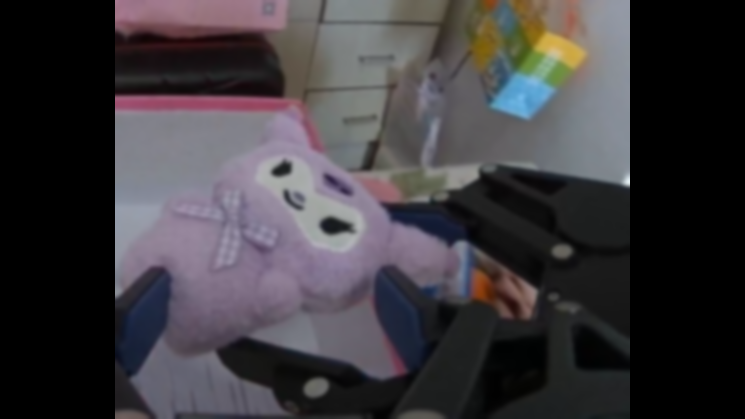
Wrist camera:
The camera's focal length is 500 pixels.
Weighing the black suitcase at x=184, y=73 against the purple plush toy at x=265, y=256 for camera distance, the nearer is the purple plush toy.
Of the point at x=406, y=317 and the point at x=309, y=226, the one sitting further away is the point at x=309, y=226.
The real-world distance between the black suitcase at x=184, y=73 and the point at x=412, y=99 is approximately 63.7 cm.
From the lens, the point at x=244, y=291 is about 14.2 cm away.
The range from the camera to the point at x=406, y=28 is 118.0 cm.
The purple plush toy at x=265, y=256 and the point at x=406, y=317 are 5.1 cm apart.
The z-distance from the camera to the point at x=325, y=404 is 13.2 cm.
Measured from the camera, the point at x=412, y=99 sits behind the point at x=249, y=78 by 42.6 cm.
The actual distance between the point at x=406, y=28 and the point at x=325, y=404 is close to 116.2 cm.
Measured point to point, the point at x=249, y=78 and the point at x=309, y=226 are 73.1 cm apart.
